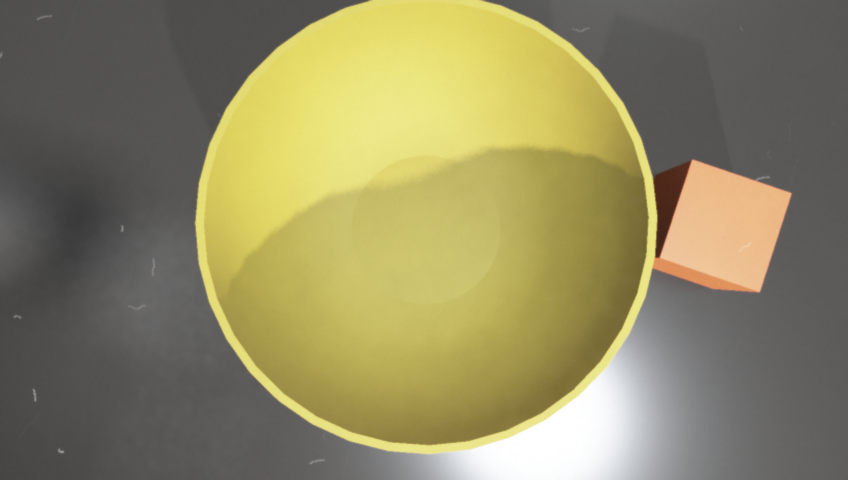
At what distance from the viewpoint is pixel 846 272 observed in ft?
0.969

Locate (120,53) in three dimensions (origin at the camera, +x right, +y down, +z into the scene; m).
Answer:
(-0.142, -0.087, 0.300)

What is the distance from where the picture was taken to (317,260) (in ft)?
0.939

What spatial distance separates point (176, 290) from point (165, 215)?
0.035 m

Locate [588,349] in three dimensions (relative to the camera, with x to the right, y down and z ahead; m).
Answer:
(0.063, 0.042, 0.245)

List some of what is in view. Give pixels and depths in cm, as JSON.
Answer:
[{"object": "bowl", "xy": [426, 224], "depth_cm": 29.3}]

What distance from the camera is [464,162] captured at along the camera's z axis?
29.4 centimetres

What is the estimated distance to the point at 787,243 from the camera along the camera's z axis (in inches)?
11.66

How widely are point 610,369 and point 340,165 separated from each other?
0.154 m

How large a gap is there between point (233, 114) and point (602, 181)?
0.480 feet

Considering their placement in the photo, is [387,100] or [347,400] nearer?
[347,400]

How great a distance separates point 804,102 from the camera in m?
0.299

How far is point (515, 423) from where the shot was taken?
234 millimetres

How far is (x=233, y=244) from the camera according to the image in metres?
0.253

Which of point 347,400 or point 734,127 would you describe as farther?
point 734,127

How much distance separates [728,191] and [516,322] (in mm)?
101

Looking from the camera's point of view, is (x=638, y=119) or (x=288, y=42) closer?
(x=288, y=42)

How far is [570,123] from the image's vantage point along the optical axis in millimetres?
264
